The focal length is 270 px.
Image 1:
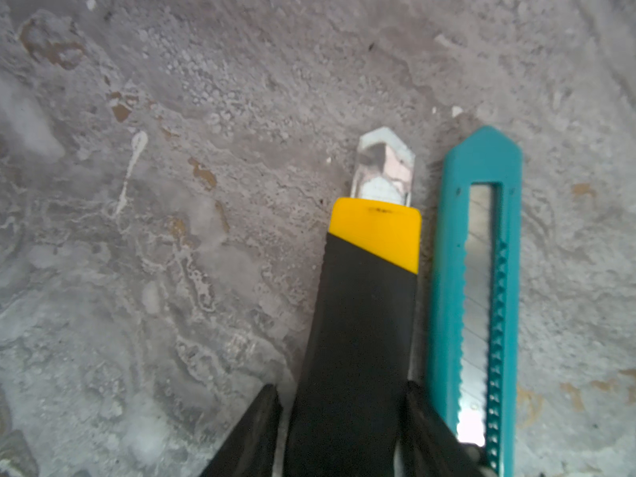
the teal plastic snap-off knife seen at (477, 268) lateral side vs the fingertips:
Right.
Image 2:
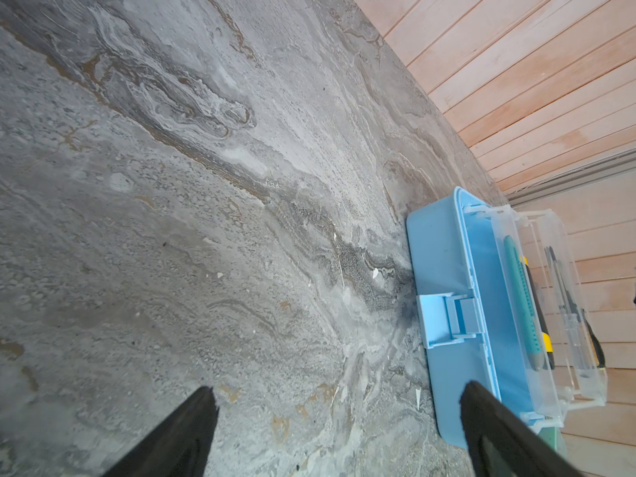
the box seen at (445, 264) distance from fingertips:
23.3 centimetres.
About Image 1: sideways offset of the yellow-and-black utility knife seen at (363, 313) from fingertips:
Right 0.8 centimetres.
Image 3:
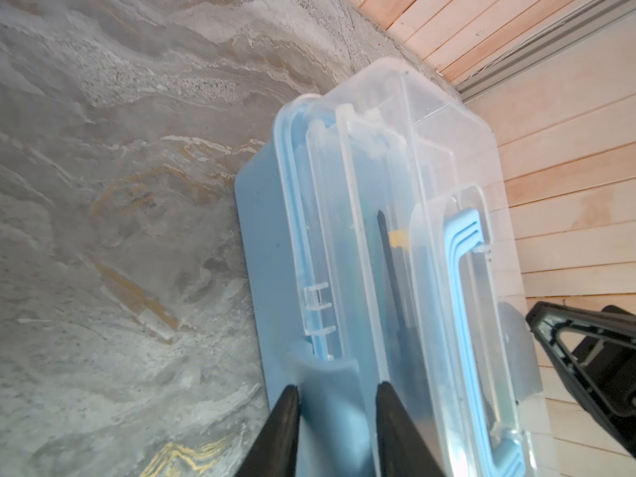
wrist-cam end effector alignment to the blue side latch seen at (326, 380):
Left 0.3 centimetres, up 0.7 centimetres.
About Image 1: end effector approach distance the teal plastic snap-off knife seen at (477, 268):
2.0 centimetres.
